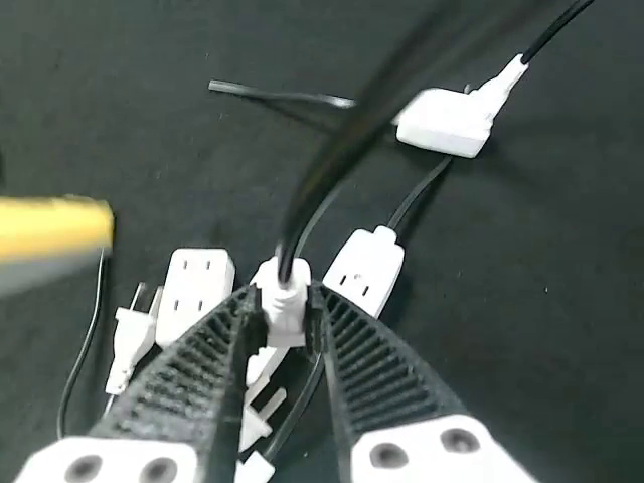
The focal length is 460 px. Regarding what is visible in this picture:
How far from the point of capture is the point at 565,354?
207 mm

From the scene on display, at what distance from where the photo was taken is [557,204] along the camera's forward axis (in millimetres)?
247

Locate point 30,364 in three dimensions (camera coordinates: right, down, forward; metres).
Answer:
(-0.142, 0.065, 0.229)

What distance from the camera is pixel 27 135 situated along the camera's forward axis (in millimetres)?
315

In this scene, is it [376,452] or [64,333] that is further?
[64,333]

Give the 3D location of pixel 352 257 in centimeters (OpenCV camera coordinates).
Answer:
(1.8, 1.1, 22.2)

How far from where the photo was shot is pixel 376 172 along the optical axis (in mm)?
270

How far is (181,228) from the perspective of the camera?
262mm

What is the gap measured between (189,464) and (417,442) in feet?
0.120

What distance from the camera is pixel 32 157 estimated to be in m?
0.303

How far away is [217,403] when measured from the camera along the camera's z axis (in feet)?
0.285

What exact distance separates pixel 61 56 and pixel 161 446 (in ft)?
1.220

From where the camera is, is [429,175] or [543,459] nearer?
[543,459]

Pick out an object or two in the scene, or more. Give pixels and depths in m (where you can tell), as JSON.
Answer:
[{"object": "black cord", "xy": [332, 171]}, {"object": "white two-prong plug", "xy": [287, 311], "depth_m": 0.125}]

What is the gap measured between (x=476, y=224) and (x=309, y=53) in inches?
6.92

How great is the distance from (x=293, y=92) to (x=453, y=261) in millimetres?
159

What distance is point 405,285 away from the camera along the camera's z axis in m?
0.232

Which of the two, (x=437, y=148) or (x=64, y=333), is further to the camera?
(x=437, y=148)
